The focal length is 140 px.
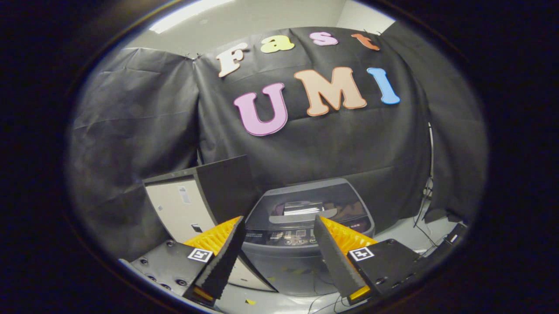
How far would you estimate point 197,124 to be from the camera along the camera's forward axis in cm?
69.5

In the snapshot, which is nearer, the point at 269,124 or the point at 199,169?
the point at 199,169

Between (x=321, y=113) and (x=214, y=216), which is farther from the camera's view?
(x=321, y=113)

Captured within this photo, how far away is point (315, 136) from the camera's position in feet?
2.03

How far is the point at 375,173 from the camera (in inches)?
23.28

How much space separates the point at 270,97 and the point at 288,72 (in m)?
0.19

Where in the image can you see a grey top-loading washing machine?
[301,261]

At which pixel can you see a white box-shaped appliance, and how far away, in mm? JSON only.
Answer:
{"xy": [181, 209], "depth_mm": 315}

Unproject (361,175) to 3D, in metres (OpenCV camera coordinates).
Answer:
(0.375, 0.067, 0.607)

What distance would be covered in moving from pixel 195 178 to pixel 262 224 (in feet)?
0.76

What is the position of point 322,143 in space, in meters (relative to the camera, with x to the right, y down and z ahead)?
(0.177, -0.100, 0.620)

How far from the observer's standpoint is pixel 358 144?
1.937 feet

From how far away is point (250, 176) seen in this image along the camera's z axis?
1.749ft

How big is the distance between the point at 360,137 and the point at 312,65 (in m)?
0.48

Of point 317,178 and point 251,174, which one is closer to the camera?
point 251,174

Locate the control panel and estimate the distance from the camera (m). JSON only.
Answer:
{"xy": [286, 237], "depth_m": 0.299}

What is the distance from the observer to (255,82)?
0.62 metres

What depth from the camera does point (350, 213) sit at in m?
0.32

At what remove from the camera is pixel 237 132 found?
689mm

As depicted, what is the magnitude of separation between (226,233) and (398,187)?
0.82 metres
